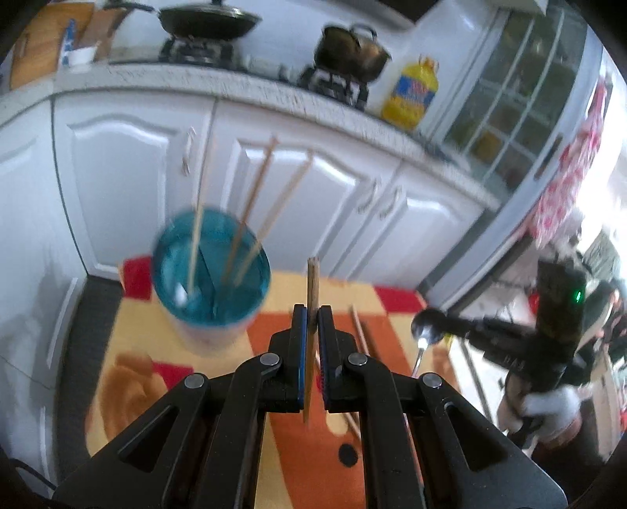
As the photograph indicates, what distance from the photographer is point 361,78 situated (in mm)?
563

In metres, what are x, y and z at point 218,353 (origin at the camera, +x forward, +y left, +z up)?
(0.261, 0.112, -0.119)

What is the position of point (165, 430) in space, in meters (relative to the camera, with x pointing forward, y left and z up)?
(0.049, 0.044, -0.054)

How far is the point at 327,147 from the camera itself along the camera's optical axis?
488mm

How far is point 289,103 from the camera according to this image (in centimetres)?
38.4

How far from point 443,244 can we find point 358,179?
0.479 metres

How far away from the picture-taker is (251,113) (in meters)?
0.406

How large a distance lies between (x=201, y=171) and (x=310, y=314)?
1.581ft

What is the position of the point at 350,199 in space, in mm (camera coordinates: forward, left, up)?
(606, -103, 145)

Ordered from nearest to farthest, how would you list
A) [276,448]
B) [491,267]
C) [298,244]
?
[276,448], [298,244], [491,267]

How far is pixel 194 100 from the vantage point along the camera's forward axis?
35.6 centimetres

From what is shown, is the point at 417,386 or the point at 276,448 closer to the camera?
the point at 417,386

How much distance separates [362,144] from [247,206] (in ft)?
1.194

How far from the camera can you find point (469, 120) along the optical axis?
2.653 feet

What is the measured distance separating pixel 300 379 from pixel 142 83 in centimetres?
52.2

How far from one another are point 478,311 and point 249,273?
6.689 ft

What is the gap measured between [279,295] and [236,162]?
30.6 centimetres

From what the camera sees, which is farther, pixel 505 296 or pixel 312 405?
pixel 505 296

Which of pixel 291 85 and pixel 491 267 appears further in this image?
pixel 491 267

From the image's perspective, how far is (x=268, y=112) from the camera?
0.410 meters

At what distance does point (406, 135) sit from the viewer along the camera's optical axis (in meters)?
0.506

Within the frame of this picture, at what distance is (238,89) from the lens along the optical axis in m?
0.344

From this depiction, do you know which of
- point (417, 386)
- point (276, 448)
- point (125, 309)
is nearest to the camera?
point (417, 386)
